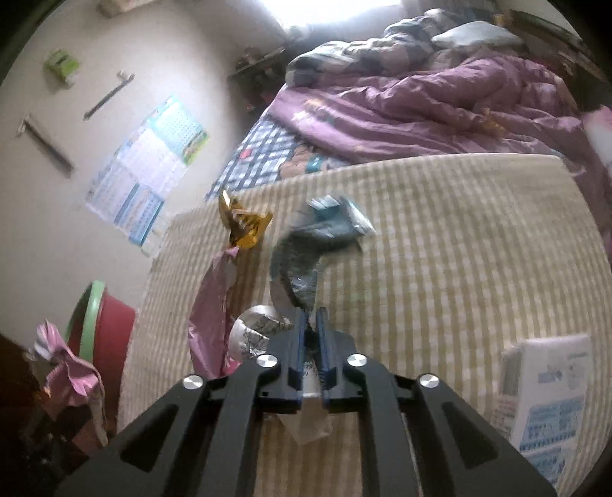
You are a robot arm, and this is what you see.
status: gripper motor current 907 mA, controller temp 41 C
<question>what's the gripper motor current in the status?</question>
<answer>The gripper motor current is 907 mA.</answer>
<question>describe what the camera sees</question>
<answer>A black gripper is over a table with a checked cover and some shiny crumpled wrappers, with an unmade bed behind it and papers stuck on the wall to the left.</answer>
<question>please estimate depth for the crumpled silver wrapper located at (x=256, y=329)
(Unit: cm) Tell me briefly.</question>
<answer>Roughly 13.3 cm from the viewpoint.</answer>
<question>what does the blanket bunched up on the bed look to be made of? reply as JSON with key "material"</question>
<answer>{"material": "fabric"}</answer>
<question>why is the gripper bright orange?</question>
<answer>It isn't, the gripper is black.</answer>
<question>The blue-grey wrapper located at (x=329, y=222) is how far from the camera? (Unit: cm) Tell me briefly.</question>
<answer>Approximately 14.8 cm.</answer>
<question>Is the spot at pixel (x=332, y=65) nearer to the camera than the gold wrapper located at (x=243, y=224), or the other way round? Answer in a sentence.</question>
<answer>The gold wrapper located at (x=243, y=224) is closer.</answer>
